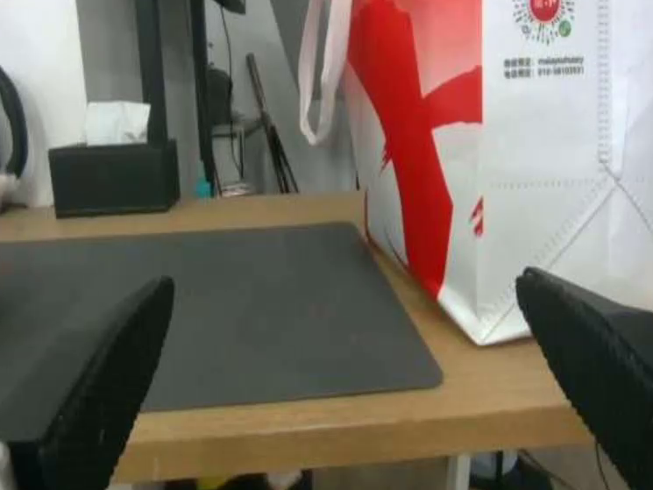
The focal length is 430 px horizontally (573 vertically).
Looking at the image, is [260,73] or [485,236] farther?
[260,73]

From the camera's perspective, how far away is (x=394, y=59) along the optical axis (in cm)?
31.4

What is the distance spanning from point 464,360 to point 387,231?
118 millimetres

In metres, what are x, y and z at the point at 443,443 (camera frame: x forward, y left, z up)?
(0.242, -0.065, -0.083)

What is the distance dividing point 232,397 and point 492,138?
0.672ft

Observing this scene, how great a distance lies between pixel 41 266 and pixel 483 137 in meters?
0.48

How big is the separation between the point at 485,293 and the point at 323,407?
12.7 cm

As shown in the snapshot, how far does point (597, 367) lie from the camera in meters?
0.09

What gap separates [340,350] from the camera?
0.987ft

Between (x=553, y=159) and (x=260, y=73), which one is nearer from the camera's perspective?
(x=553, y=159)

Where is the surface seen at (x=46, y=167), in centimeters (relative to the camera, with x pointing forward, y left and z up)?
(79.8, 53.5, 11.1)

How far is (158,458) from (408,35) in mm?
256

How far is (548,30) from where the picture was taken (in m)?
0.28

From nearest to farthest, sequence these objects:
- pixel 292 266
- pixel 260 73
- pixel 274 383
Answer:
pixel 274 383
pixel 292 266
pixel 260 73

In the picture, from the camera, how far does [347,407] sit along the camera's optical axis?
246 mm

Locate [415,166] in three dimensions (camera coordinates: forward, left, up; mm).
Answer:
(318, -66, 43)

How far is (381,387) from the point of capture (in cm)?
26.1

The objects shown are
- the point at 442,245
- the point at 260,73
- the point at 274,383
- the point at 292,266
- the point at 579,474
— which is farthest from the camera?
the point at 260,73

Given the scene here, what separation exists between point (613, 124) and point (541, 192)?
0.05 m

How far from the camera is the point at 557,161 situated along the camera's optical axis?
28.3 cm

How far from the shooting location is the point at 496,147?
0.929 feet

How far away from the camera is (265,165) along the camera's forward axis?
270.9 cm

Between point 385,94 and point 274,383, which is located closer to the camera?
point 274,383
